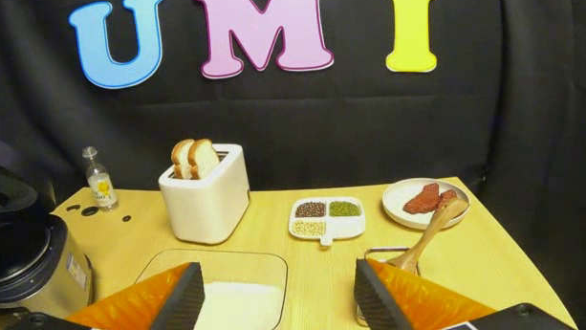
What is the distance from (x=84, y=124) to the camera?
2.542 feet

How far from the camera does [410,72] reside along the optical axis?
815mm

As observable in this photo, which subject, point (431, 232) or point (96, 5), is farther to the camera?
point (96, 5)

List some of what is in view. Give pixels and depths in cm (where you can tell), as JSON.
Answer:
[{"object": "chopstick holder", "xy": [379, 257]}, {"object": "toaster", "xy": [206, 196], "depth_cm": 54.5}, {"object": "clear tub", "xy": [234, 305]}, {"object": "wooden spoon", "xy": [431, 228], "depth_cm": 35.9}]

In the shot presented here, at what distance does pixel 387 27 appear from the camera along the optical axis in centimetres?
75.4

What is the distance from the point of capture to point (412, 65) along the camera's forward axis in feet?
2.655

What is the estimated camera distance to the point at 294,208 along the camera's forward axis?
0.704 meters

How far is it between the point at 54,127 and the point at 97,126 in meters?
0.174

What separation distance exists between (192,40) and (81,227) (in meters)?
0.633

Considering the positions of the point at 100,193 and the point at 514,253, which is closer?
the point at 514,253

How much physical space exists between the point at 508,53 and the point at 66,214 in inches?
58.99

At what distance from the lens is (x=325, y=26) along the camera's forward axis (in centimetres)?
73.1

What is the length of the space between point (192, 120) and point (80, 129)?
38.1 centimetres

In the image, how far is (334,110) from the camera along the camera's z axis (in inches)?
32.66

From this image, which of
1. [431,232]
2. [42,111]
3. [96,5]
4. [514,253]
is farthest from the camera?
[42,111]

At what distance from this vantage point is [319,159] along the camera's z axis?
88.5 cm

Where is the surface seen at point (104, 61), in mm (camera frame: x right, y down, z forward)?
(-533, -318, 700)

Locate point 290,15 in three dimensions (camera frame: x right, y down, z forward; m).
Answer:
(-0.003, -0.432, 0.702)
